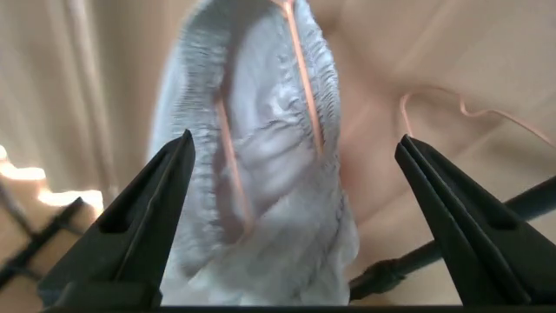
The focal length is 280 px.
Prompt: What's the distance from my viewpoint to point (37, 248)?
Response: The distance from the camera to point (37, 248) is 916 millimeters.

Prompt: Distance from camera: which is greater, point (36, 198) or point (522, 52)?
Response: In this photo, of point (36, 198) and point (522, 52), the more distant one is point (36, 198).

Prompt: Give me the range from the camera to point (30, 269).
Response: The z-distance from the camera to point (30, 269) is 880 millimeters.

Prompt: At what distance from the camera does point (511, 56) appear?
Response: The distance between the camera and point (511, 56) comes out to 301 millimeters.

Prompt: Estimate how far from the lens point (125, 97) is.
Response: The z-distance from the camera to point (125, 97) is 568 millimeters.

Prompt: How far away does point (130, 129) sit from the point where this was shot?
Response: Judging by eye, point (130, 129) is 649 millimeters from the camera.

